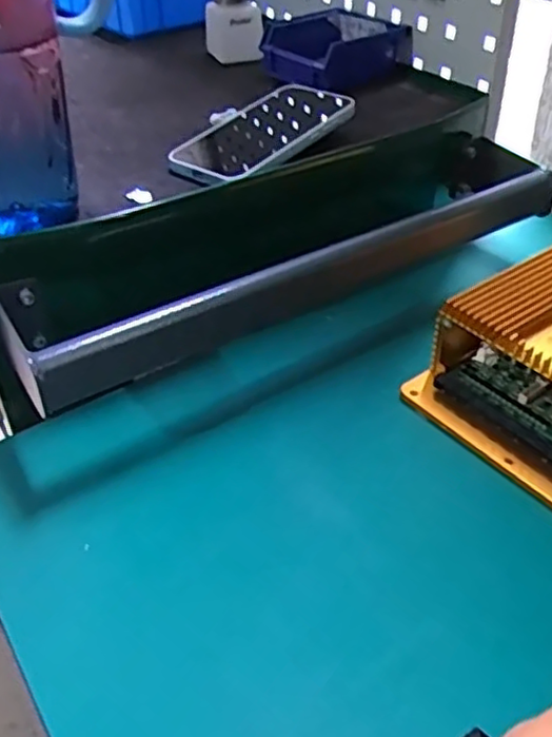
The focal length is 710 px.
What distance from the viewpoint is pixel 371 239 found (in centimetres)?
50.4

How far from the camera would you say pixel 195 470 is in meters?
0.459

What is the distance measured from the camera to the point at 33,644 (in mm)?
381

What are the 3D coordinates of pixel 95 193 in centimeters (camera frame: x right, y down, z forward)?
(-12.4, -12.0, 48.1)

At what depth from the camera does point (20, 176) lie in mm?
429

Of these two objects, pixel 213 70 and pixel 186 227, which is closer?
pixel 186 227

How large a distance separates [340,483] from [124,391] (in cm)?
17.4

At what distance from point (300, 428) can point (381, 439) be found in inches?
2.16

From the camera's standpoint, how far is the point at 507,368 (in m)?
0.502

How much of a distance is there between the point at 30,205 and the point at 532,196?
393 millimetres

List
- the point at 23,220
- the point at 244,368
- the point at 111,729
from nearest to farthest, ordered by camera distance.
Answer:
1. the point at 111,729
2. the point at 23,220
3. the point at 244,368

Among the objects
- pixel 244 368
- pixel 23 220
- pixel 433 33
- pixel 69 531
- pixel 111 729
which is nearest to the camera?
pixel 111 729

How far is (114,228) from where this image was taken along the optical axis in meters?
0.486

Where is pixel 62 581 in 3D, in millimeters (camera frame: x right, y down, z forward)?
(-118, 117, 401)

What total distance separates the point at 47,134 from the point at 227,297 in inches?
5.66

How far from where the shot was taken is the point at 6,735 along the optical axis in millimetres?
1043

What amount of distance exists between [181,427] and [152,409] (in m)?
0.029

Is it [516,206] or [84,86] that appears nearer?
[516,206]

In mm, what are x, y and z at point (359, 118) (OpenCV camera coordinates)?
(69, -207, 578)

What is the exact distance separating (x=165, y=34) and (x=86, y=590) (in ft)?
2.158

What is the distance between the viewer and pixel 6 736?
1042mm

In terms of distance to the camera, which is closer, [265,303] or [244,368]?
[265,303]

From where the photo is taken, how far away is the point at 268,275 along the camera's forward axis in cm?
46.2
